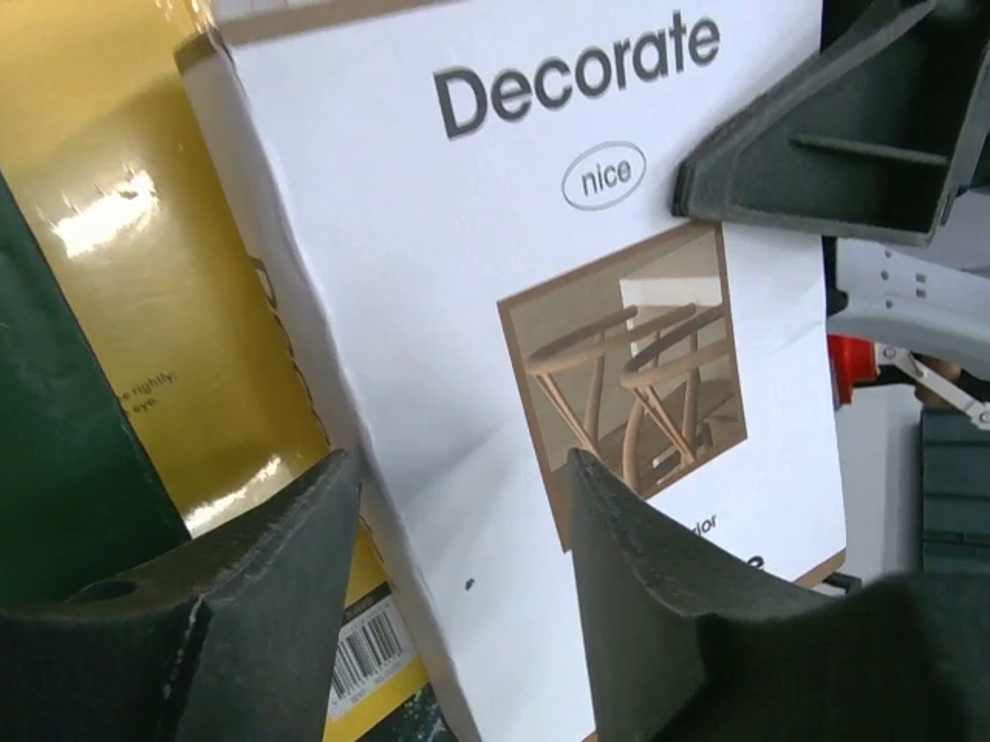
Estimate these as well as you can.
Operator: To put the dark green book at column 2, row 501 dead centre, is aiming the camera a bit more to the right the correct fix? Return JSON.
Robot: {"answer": "no"}
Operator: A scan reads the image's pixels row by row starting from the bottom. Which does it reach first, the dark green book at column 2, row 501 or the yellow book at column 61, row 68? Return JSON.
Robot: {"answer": "the dark green book"}
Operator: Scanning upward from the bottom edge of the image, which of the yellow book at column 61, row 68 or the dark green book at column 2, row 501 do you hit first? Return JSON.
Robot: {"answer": "the dark green book"}
